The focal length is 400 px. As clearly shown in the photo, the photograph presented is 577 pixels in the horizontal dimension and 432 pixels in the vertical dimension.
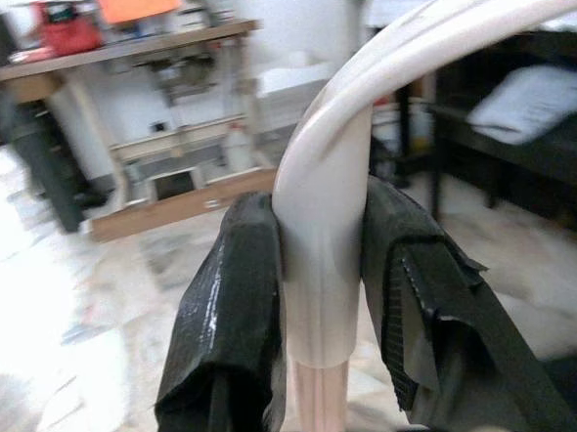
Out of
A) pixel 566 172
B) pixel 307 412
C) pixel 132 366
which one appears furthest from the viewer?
pixel 132 366

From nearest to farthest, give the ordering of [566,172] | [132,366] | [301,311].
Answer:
[301,311] → [566,172] → [132,366]

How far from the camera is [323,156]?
0.072 metres

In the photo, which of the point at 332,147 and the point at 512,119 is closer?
the point at 332,147

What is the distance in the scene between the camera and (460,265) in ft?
0.225

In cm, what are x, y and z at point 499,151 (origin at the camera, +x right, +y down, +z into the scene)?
(48.0, -14.6, 90.7)

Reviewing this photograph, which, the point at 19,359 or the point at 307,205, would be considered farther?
the point at 19,359

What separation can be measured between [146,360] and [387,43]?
1.083 meters

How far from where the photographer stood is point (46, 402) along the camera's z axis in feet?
3.048

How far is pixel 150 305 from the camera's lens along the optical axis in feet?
3.836

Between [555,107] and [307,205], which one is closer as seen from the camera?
[307,205]

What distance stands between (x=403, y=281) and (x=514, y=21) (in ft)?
0.138

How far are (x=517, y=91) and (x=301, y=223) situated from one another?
0.973 m

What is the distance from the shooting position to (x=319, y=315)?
0.095 meters

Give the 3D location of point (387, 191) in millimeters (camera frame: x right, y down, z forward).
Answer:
(23, -6, 92)

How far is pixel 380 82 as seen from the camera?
0.201ft

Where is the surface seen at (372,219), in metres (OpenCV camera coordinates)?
(0.018, 0.001, 0.085)

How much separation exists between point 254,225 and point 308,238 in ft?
0.044

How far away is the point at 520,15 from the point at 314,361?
0.087m

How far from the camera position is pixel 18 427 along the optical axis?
2.904 ft

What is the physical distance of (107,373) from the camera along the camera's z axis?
3.205ft

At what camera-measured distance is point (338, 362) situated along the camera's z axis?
0.109 m

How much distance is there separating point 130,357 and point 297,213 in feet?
3.553
